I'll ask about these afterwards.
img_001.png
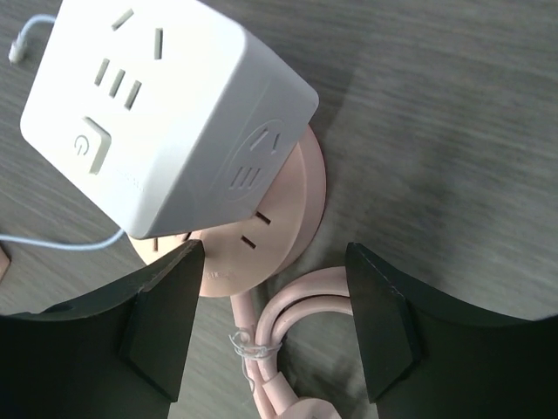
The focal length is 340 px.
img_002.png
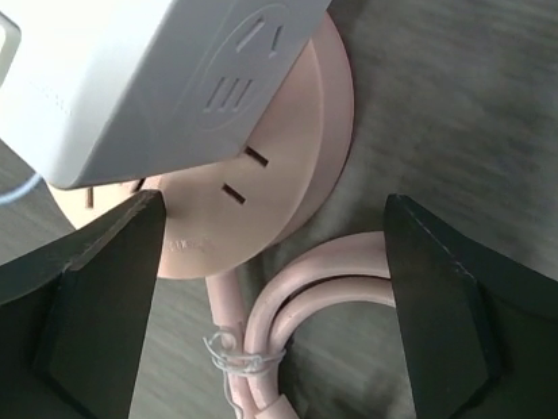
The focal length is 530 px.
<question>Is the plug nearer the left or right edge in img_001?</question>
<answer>left</answer>
